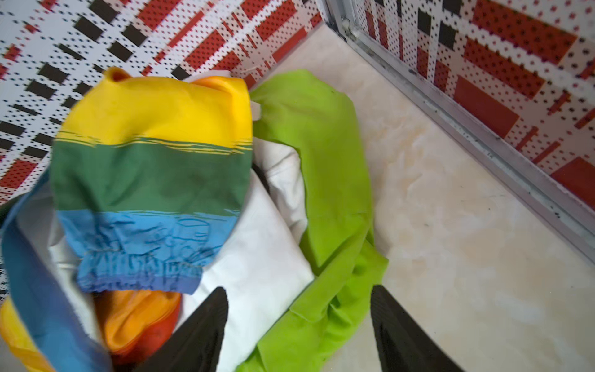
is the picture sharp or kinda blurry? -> it's a bit soft and blurry overall, though you can still make things out.
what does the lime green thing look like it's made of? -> soft fabric
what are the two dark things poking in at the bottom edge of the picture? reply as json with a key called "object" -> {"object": "gripper fingers"}
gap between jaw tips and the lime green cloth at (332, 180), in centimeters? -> approx. 10.6 centimetres
